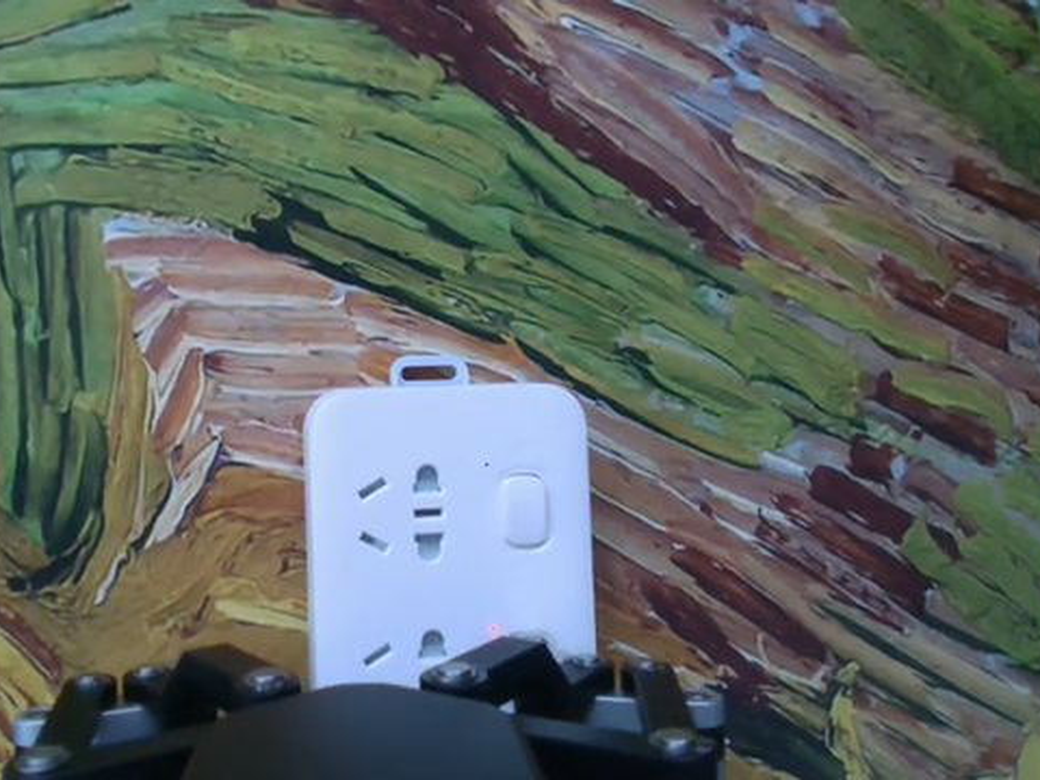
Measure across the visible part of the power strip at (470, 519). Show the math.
Physical size ≈ 7.1 cm
Edges: (309, 524), (588, 516)
Size in the image = √((588 - 309)² + (524 - 516)²) = 279 px
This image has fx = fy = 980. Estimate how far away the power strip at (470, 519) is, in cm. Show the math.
Distance = focal length · physical size / size in the image = 980 · 7.1 / 279 = 24.9 cm
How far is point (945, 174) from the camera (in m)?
0.295
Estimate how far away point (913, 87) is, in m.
0.293
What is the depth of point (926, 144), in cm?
29.4
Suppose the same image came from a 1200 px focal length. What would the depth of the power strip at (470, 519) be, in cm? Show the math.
Distance = focal length · physical size / size in the image = 1200 · 7.1 / 279 = 30.5 cm
